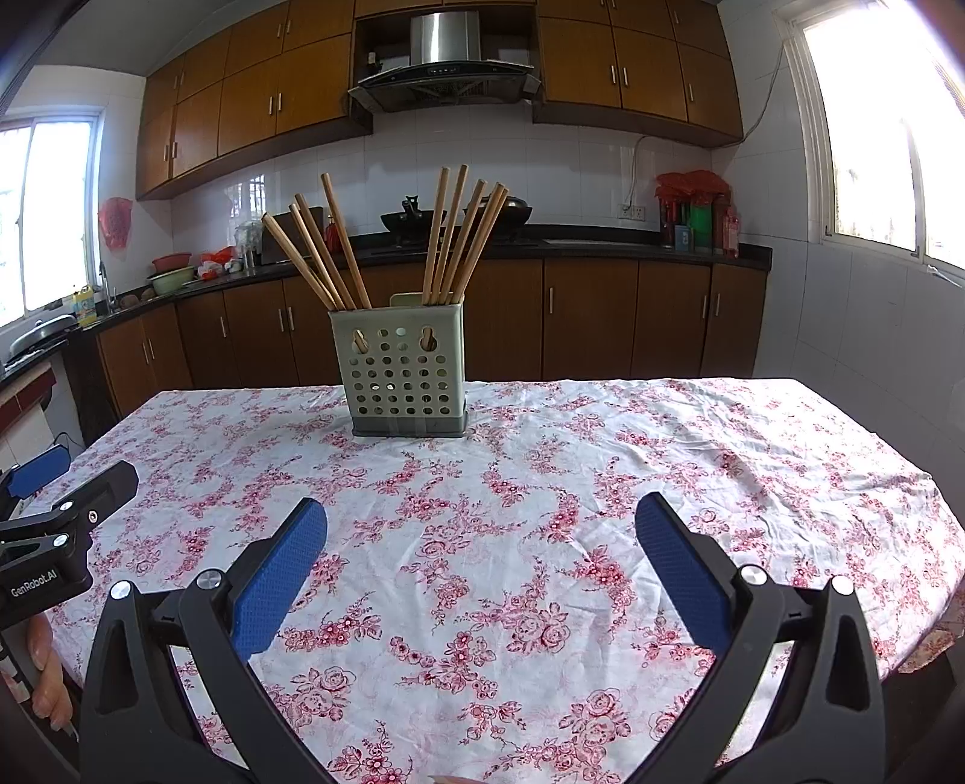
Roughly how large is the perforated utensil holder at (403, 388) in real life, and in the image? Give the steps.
True size: about 15.7 cm
Opposite edges: (395, 294), (400, 435)
Size in pixels = sqrt((400 - 395)^2 + (435 - 294)^2) = 141 px
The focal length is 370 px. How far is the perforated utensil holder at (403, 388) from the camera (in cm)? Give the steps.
Distance = focal length * true size / size in pixels = 370 * 15.7 / 141 = 41.2 cm
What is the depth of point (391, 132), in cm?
167.0
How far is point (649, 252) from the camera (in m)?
1.389
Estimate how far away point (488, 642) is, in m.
0.182
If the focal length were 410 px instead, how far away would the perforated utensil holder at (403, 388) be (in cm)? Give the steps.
Distance = focal length * true size / size in pixels = 410 * 15.7 / 141 = 45.7 cm
